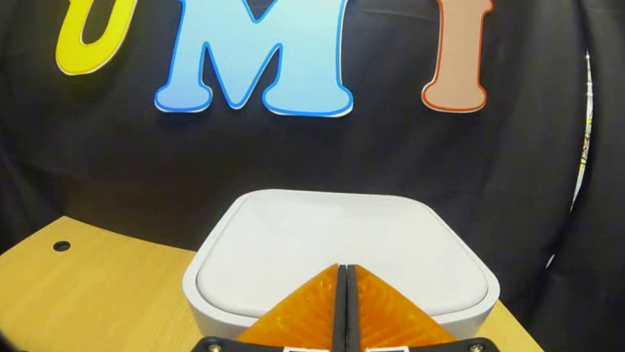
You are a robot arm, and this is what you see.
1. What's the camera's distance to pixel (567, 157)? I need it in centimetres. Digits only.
45.7
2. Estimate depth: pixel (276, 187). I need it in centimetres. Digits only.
50.5
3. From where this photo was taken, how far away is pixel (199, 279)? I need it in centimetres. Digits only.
15.0
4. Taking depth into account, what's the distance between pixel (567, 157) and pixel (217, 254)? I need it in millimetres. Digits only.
720
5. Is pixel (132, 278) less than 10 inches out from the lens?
no
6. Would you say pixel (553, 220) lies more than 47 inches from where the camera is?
no
